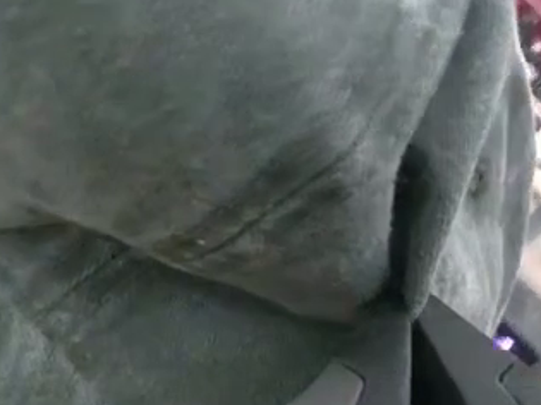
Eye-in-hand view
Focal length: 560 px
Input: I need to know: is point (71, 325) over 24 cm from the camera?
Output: no
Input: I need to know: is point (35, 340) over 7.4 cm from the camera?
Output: yes
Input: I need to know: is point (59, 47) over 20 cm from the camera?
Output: no
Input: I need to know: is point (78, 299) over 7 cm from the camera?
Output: yes
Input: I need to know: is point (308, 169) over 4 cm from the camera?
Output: yes
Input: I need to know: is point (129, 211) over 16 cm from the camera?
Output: no
